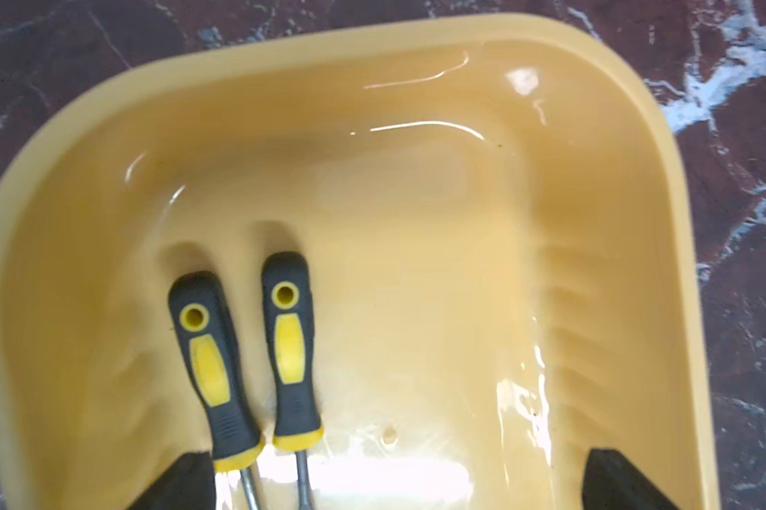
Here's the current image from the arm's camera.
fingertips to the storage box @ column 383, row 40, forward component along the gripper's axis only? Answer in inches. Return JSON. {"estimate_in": 1.7}
